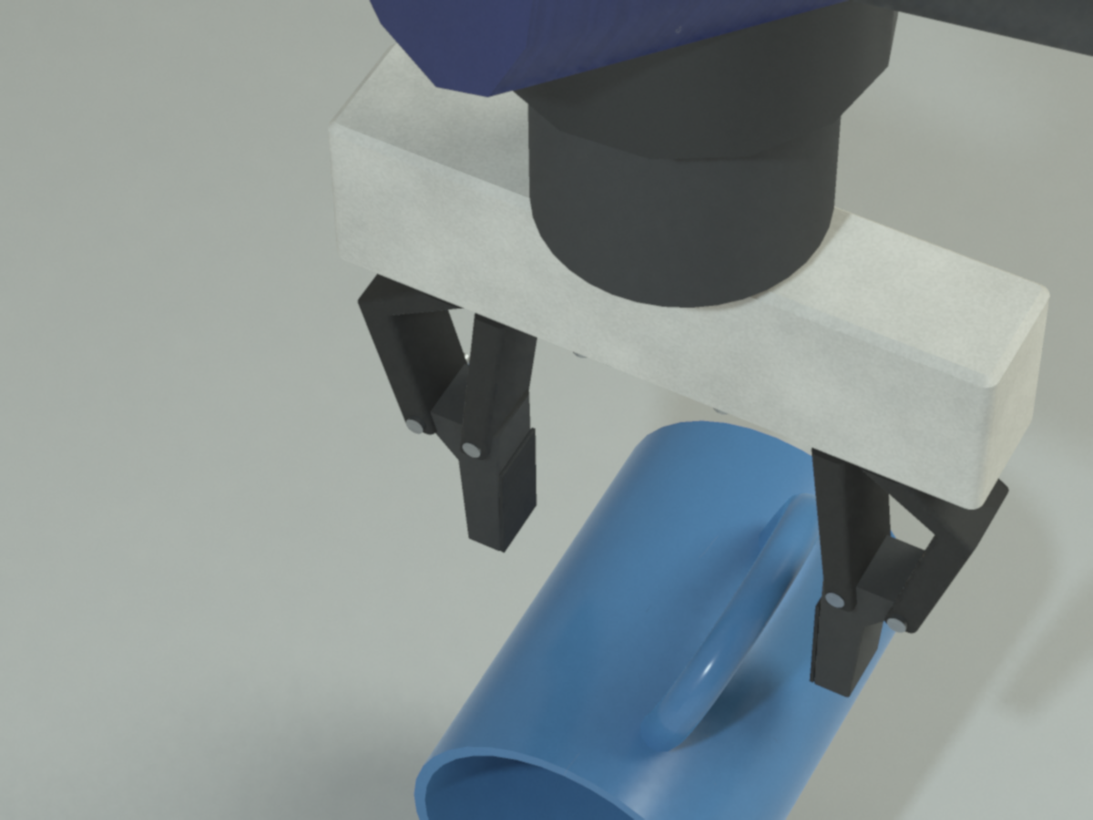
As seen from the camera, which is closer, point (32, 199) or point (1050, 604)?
point (1050, 604)

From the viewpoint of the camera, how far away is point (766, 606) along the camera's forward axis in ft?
2.828

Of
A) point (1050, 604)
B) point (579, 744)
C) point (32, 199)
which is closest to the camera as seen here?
point (579, 744)

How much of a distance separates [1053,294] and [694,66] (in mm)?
516

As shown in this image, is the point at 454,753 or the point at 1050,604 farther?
the point at 1050,604

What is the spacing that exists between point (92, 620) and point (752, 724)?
0.257 meters

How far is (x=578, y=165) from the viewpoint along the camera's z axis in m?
0.753

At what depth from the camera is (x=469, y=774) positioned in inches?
36.62

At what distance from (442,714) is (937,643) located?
14.1cm

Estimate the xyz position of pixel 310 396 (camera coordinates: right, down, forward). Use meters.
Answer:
(-0.072, -0.004, 1.162)

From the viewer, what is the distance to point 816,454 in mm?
815

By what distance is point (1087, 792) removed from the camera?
1.022 metres

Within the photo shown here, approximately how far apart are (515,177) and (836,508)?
10.2cm

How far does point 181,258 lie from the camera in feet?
4.006

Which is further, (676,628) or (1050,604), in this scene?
(1050,604)

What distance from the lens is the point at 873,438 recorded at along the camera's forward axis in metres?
0.794

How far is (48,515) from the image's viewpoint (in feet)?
3.663

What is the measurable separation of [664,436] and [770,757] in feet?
0.303

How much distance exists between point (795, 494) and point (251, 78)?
1.434 ft

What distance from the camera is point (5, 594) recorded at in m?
1.088

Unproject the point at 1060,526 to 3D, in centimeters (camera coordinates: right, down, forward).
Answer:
(15.0, 3.4, 111.2)

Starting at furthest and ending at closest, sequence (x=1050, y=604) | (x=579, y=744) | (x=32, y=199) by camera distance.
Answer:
(x=32, y=199), (x=1050, y=604), (x=579, y=744)

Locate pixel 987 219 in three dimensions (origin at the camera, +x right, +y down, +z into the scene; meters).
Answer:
(0.143, -0.062, 1.238)
